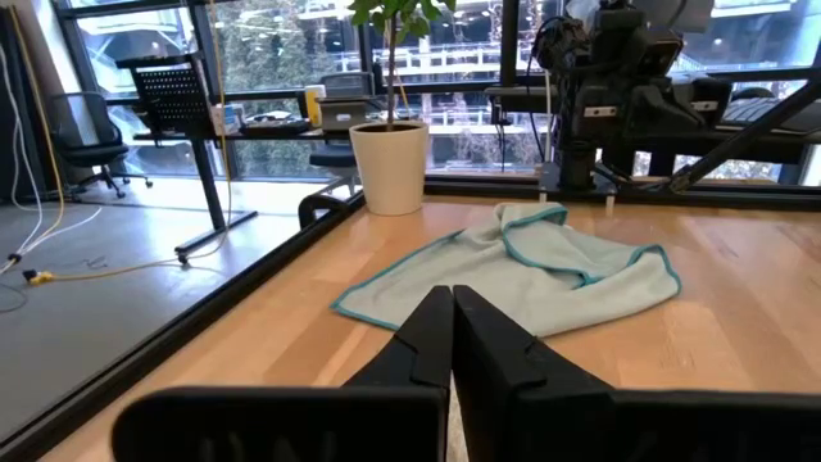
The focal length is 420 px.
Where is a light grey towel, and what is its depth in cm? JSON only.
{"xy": [566, 280], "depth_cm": 45.6}
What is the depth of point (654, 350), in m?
0.350
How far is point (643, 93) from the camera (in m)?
0.468
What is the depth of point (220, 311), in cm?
43.8
